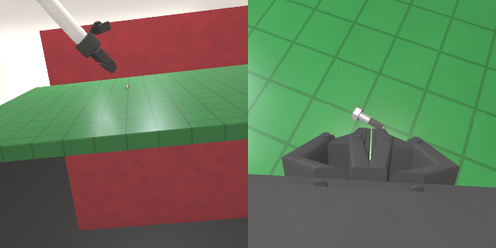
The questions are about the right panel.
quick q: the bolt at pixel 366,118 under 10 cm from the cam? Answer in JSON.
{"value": false}
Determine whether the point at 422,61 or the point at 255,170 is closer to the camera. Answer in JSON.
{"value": "point at 255,170"}
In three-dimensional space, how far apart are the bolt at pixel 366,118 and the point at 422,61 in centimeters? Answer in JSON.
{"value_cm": 9.6}
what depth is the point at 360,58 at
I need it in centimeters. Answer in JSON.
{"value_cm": 20.3}
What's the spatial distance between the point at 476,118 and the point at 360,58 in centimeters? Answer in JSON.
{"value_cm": 14.0}
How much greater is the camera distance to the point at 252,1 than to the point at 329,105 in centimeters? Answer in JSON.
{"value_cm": 3.8}
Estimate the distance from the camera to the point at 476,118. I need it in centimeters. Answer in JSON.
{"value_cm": 18.5}
